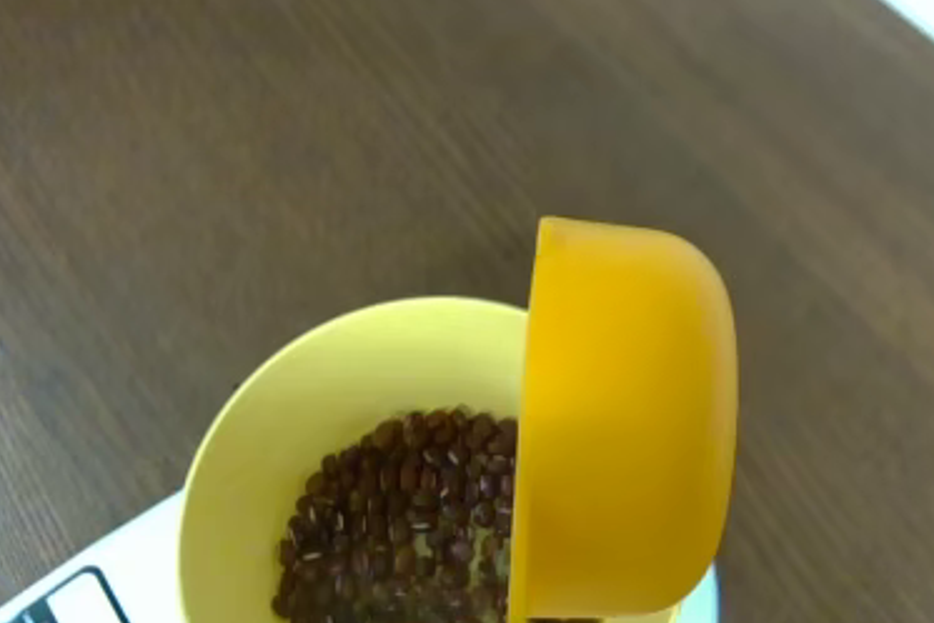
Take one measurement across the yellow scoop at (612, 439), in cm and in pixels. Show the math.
True size ≈ 2.7 cm
Edges: (518, 434), (733, 446)
Size in pixels = √((733 - 518)² + (446 - 434)²) = 215 px
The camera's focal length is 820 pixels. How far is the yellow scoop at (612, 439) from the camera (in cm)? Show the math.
Distance = focal length × true size / size in pixels = 820 × 2.7 / 215 = 10.3 cm
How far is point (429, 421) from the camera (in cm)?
24.2
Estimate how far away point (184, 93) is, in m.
0.354
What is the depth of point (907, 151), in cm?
36.3
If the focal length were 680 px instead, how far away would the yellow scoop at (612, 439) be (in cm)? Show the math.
Distance = focal length × true size / size in pixels = 680 × 2.7 / 215 = 8.5 cm
